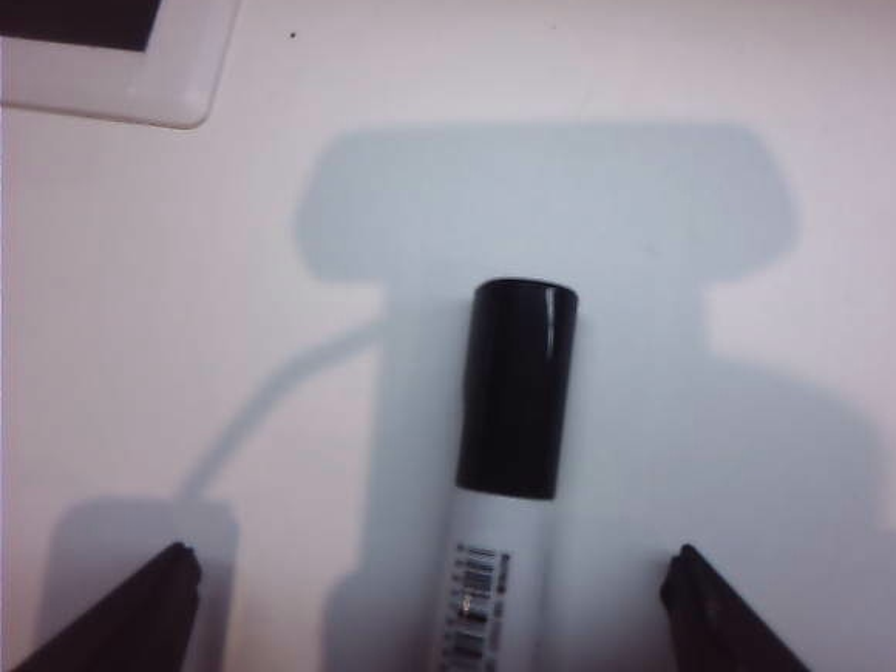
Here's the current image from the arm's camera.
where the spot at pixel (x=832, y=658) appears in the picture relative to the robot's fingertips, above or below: below
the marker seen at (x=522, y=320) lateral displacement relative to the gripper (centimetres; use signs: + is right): 1.1
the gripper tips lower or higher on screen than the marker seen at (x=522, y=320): lower
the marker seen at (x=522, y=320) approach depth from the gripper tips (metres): 0.024
